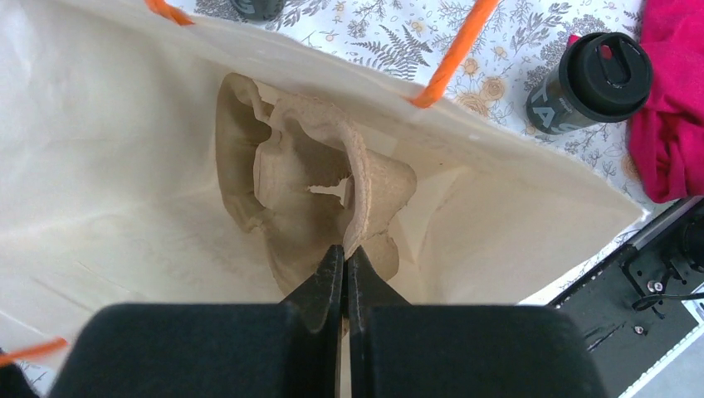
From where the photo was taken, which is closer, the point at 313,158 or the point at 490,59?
the point at 313,158

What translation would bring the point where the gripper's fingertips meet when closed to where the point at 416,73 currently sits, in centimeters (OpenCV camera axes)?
(7.7, -17.4, 27.7)

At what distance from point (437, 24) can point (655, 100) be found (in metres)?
0.269

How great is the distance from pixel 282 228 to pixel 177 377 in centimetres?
14.6

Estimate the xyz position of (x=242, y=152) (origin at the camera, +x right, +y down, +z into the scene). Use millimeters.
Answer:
(-59, -26, 188)

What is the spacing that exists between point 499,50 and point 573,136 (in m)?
0.141

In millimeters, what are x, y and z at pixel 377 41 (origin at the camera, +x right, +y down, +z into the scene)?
(28, -193, 426)

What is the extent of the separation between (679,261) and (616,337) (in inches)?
4.70

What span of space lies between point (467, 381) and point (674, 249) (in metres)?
0.539

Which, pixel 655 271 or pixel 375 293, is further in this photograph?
pixel 655 271

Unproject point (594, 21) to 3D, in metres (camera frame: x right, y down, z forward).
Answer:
(0.315, -0.237, 0.460)

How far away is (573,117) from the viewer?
35.8 centimetres

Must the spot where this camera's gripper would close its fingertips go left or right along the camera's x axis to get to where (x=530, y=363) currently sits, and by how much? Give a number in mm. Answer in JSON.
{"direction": "right", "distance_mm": 18}

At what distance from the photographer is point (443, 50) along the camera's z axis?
43.3 centimetres

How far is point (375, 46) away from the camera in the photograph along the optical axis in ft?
1.395

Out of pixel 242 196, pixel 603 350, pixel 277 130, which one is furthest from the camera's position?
pixel 603 350

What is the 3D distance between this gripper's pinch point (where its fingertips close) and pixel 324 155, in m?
0.046

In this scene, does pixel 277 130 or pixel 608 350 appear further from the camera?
pixel 608 350

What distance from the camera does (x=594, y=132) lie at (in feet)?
1.447

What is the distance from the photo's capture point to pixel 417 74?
426mm

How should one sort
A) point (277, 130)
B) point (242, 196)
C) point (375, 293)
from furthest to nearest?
point (242, 196) > point (277, 130) > point (375, 293)

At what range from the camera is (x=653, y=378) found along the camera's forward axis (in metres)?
0.405

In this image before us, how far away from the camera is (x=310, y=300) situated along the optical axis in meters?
0.086

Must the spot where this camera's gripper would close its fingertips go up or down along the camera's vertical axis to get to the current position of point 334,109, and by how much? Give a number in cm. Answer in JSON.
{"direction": "up", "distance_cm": 5.4}

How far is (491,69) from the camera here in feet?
1.433

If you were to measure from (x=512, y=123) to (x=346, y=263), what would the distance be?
385 mm

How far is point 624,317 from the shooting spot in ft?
1.344
